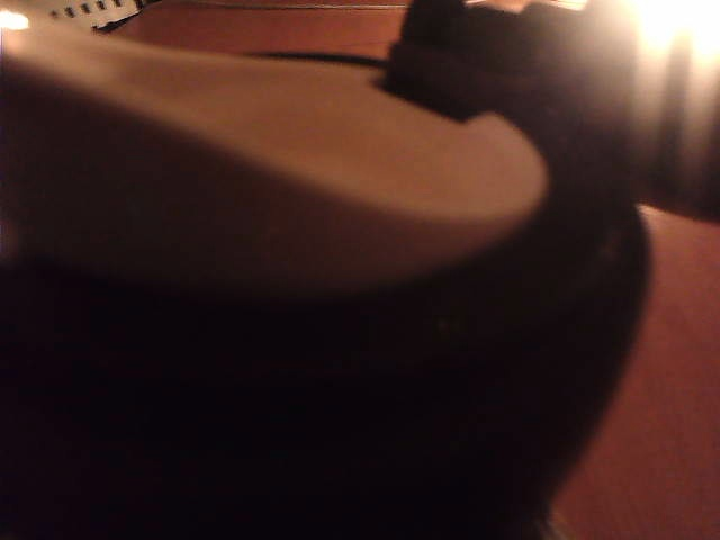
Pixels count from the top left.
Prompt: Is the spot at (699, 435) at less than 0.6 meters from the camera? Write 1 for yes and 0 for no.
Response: 1

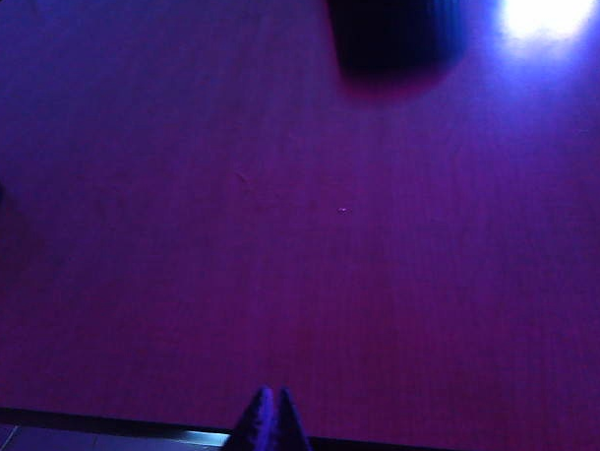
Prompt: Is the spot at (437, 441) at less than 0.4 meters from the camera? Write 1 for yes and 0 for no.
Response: 1

